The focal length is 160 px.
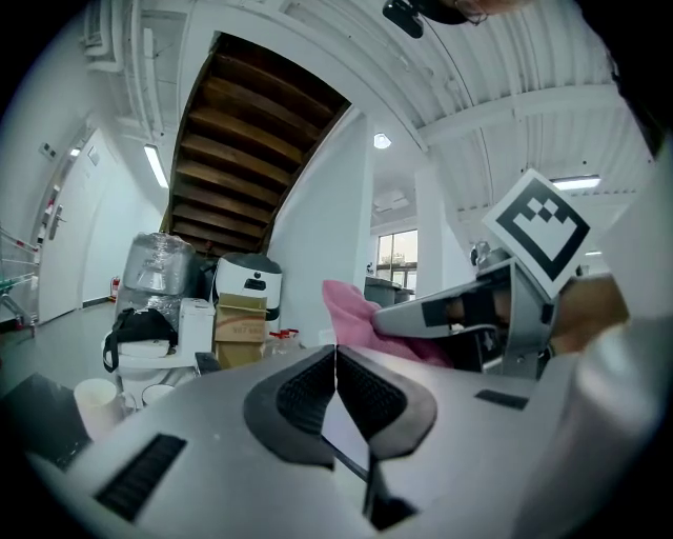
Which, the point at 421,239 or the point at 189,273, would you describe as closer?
the point at 189,273

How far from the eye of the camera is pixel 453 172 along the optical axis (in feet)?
5.419

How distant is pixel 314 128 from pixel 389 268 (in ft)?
22.456

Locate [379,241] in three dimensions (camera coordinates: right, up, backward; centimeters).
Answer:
(224.7, 135.8, -788.4)

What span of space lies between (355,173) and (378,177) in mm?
4982

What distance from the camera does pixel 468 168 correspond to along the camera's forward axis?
151.6 cm

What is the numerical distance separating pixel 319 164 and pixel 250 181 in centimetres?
77.5

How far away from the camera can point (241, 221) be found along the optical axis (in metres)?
1.830

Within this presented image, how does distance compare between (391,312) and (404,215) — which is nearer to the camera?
(391,312)

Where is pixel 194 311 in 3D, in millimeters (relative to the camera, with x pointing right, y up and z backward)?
(-728, -223, -642)

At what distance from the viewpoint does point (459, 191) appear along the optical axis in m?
1.968

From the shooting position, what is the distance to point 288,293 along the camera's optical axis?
1402 millimetres

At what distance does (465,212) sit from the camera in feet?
7.798

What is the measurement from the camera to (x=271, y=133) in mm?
1169

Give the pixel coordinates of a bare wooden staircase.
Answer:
(252, 159)

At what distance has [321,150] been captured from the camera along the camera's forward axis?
5.246 ft

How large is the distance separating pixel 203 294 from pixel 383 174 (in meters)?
5.839
